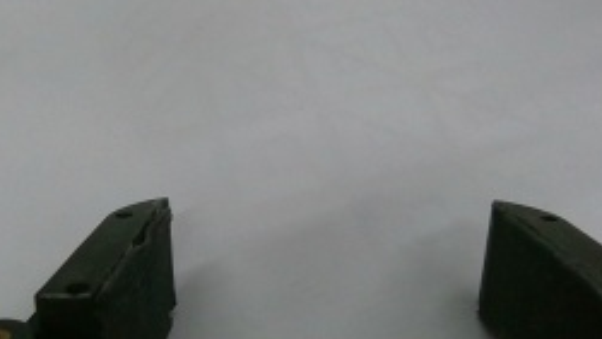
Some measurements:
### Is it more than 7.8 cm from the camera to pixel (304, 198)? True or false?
True.

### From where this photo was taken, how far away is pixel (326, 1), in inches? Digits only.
6.5

